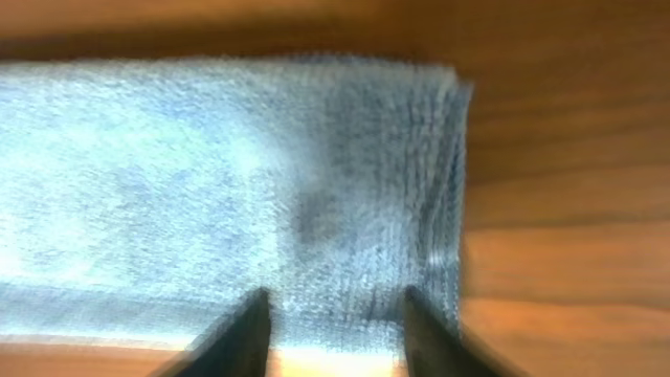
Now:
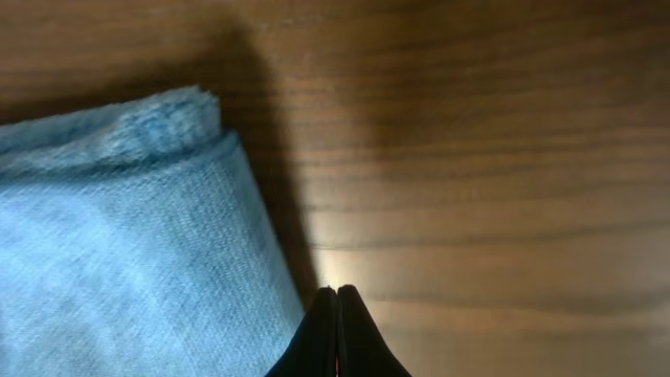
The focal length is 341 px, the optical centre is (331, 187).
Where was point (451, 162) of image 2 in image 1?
[552, 120]
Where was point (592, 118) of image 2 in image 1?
out of view
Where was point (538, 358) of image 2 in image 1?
[664, 376]
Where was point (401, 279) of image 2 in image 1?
[483, 271]
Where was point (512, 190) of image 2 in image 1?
[632, 153]
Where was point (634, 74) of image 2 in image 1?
out of view
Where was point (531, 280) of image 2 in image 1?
[655, 271]
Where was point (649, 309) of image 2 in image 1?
out of view
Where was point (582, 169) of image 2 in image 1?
out of view
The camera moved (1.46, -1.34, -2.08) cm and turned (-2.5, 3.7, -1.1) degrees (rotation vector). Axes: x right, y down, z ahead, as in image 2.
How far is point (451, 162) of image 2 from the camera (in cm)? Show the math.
In image 1: (552, 120)
Lens distortion: small
Corrected for the turn = (552, 120) rotated by (2.5, -3.7, 1.1) degrees = (525, 111)
Parallax in x = 525 - 451 = 74 px
Pixels from centre = 525 - 331 = 194 px
Depth = (focal length * move right - pixels from centre * move ahead) / parallax = (341 * 1.46 - 194 * (-2.08)) / 74 = (497.86 - (-403.52)) / 74 = 901.38 / 74 = 12.2 cm
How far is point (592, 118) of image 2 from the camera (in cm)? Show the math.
In image 1: out of view, so can't triangulate
Depth: about 11.0 cm
